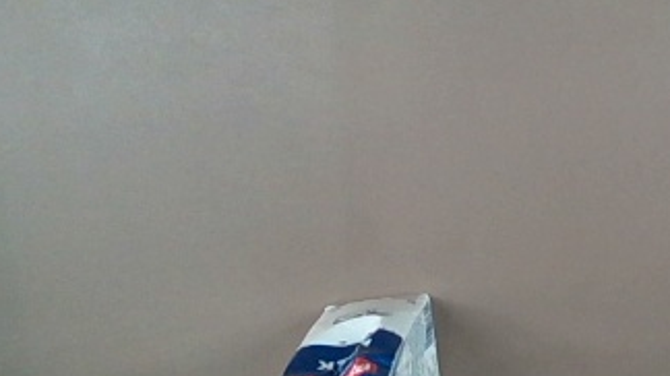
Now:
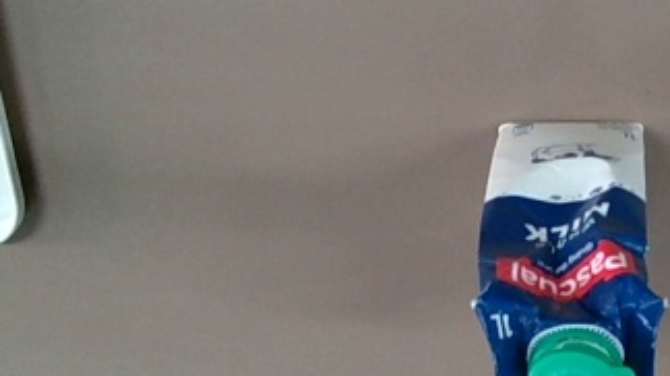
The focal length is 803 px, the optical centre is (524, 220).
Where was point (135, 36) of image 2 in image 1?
[50, 274]
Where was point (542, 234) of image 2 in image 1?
[330, 365]
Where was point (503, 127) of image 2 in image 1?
[327, 308]
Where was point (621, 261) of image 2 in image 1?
[366, 367]
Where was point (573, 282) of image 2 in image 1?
out of view
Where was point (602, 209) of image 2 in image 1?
[367, 343]
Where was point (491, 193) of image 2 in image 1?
[301, 346]
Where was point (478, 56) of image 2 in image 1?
[304, 260]
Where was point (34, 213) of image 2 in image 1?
out of view
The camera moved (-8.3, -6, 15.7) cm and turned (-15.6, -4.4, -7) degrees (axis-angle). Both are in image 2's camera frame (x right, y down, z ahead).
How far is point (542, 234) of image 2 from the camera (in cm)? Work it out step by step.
In image 1: (330, 365)
Lens distortion: small
Without the rotation = (330, 365) rotated by (15.6, 4.4, 7) degrees = (393, 124)
Shift in x = 393 - 542 = -149 px
Pixels from centre = 393 - 524 = -131 px
Depth = (focal length · move right - pixels from centre · move ahead) / shift = (803 · (-8.3) - (-131) · 15.7) / (-149) = (-6664.9 - (-2056.7)) / (-149) = -4608.2 / (-149) = 30.9 cm
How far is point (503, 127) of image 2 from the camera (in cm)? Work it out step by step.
In image 1: (327, 308)
Lens distortion: small
Without the rotation = (327, 308) rotated by (15.6, 4.4, 7) degrees = (394, 68)
Shift in x = 394 - 503 = -109 px
Pixels from centre = 394 - 524 = -130 px
Depth = (focal length · move right - pixels from centre · move ahead) / shift = (803 · (-8.3) - (-130) · 15.7) / (-109) = (-6664.9 - (-2041)) / (-109) = -4623.9 / (-109) = 42.4 cm
